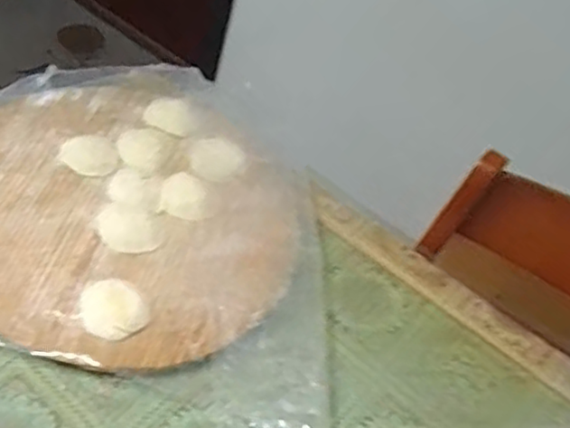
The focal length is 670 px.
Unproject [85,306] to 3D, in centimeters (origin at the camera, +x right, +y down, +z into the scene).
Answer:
(-19.2, 8.9, 62.3)

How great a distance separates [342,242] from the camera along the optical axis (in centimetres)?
79.1

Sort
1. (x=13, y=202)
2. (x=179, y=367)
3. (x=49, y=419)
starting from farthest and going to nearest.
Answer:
(x=13, y=202) > (x=179, y=367) > (x=49, y=419)

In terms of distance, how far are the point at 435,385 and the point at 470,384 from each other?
36 mm

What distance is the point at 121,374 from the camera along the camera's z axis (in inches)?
23.93

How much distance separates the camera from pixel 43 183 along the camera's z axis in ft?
2.367

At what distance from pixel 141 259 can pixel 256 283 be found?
0.403 feet

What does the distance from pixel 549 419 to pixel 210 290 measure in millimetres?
351

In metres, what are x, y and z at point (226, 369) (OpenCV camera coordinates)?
(-0.055, 0.147, 0.629)

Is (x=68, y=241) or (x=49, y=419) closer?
(x=49, y=419)

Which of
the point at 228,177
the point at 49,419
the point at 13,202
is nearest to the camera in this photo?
the point at 49,419

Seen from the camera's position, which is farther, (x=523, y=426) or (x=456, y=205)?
(x=456, y=205)

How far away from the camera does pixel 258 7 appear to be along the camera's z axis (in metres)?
1.610

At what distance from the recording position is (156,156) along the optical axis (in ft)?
2.545

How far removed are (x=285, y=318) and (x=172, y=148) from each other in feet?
0.830

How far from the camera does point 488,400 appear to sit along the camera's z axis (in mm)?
710

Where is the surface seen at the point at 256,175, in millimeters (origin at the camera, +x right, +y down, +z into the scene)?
(-35, -45, 799)

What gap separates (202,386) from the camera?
62.2 cm

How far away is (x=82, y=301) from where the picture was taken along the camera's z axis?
2.053 feet

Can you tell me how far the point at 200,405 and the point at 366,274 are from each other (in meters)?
0.255

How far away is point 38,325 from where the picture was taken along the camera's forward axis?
605 millimetres

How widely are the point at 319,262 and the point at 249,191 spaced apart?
0.114 m

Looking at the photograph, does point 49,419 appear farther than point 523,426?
No
